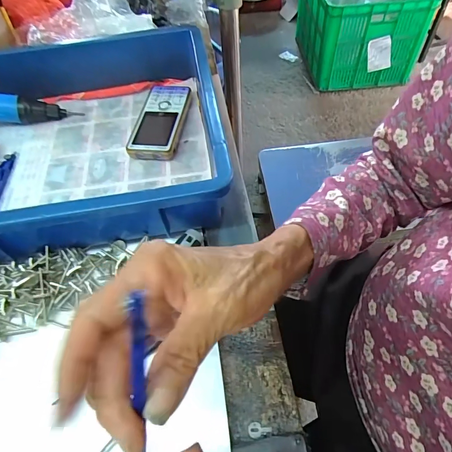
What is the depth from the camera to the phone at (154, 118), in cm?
42.9
